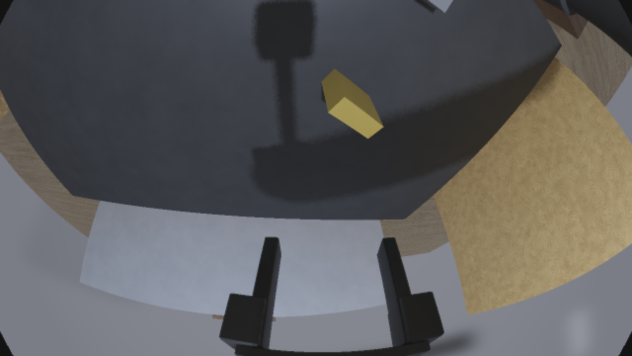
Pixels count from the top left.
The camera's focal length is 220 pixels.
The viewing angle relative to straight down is 55 degrees.
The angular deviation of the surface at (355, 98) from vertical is 0 degrees.
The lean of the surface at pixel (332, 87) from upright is 0 degrees.
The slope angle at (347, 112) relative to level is 0 degrees.
